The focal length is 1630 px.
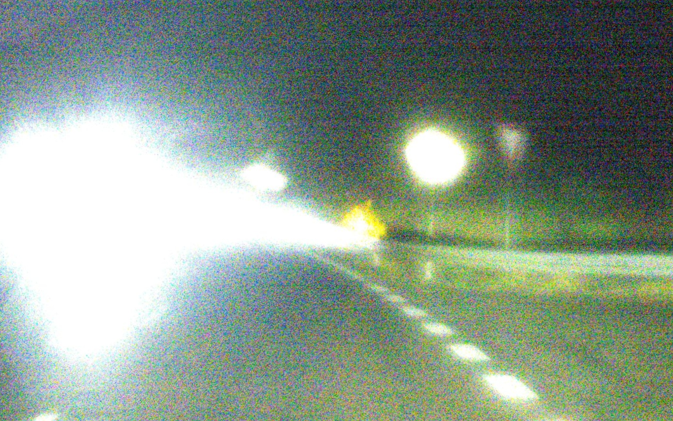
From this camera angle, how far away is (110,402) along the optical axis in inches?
474

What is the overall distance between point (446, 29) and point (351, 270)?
227 inches

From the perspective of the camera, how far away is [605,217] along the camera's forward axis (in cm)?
3925

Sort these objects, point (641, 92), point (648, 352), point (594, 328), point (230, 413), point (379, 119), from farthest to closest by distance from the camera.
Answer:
point (379, 119) > point (641, 92) > point (594, 328) > point (648, 352) > point (230, 413)

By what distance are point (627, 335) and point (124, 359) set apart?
245 inches

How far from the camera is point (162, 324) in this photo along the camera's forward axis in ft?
65.7

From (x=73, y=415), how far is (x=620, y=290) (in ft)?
49.7

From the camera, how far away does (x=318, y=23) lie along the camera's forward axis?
3662cm

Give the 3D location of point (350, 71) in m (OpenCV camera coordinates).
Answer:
(0.32, -3.10, 36.74)

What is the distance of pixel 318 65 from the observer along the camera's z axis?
36.8m

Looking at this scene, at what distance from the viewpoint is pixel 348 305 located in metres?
36.7

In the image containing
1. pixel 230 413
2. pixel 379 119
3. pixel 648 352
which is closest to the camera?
pixel 230 413

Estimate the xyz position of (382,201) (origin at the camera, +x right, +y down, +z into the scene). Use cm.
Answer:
(104, -21, 3681)

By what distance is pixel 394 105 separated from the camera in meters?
36.7

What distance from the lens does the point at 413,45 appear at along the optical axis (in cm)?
3662

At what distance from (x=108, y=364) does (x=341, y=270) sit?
70.2ft

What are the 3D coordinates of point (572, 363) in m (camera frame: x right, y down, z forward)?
(2.16, 1.39, 14.94)

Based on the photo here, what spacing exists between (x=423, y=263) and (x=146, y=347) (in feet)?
67.4

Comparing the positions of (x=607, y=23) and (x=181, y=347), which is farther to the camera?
(x=607, y=23)

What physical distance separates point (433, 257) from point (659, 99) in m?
7.13

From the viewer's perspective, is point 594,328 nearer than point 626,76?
Yes

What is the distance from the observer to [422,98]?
36.7 m

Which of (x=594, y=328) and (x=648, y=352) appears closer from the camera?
(x=648, y=352)
